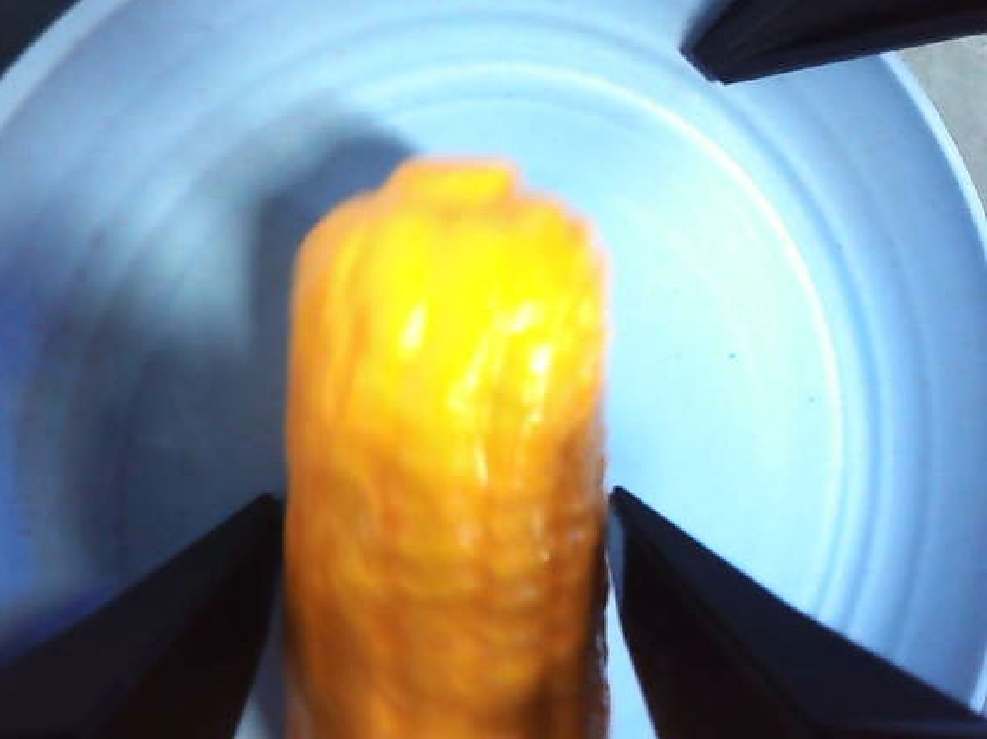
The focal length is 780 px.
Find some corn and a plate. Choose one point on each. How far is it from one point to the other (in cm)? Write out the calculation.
Corn: at (442, 481), depth ≈ 10.2 cm
Plate: at (780, 343), depth ≈ 17.5 cm
Difference in the image plane ≈ 7.6 cm
Depth difference = 17.5 - 10.2 = 7.3 cm
Straight-line distance = √(difference in the image plane² + depth difference²) = √(7.6² + 7.3²) = 10.5 cm
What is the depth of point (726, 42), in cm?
15.5
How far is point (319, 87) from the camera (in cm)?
14.3
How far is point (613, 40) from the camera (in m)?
0.156
